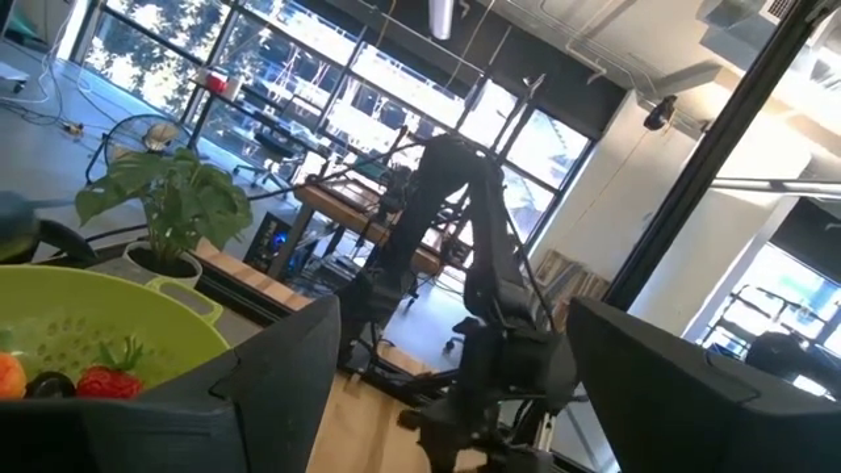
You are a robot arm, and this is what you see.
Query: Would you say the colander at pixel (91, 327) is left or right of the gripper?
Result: left
